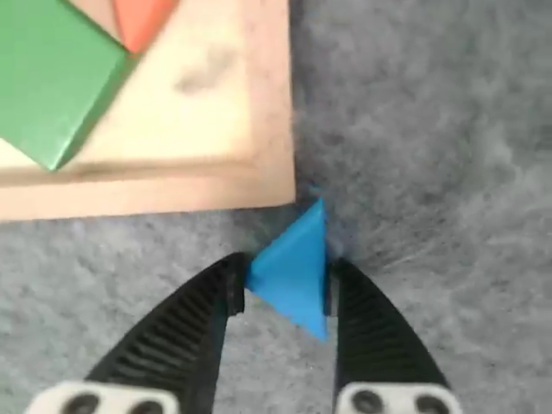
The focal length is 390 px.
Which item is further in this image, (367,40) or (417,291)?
(417,291)

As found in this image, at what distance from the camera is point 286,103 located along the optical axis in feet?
0.339

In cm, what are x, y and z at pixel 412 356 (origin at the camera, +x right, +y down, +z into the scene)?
(3.1, 3.4, 8.7)

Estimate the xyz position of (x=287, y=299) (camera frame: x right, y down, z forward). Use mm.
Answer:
(5, 31, 125)

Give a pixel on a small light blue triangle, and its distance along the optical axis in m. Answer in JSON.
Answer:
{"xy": [294, 259], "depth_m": 0.120}

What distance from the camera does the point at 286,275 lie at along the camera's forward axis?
0.121m

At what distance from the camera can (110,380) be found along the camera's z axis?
0.259 feet

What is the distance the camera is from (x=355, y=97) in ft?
0.328

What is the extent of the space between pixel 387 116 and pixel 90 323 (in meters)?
0.124

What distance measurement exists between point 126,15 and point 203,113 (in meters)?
0.032

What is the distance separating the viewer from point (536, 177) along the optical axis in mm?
107

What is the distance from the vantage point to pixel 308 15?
0.307 ft

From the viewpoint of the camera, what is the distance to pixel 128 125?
0.389ft

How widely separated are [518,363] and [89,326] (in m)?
0.155

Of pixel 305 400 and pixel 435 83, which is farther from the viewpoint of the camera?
pixel 305 400

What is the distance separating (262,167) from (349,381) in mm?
59

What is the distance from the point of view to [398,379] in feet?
0.268

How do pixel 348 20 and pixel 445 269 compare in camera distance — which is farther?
pixel 445 269
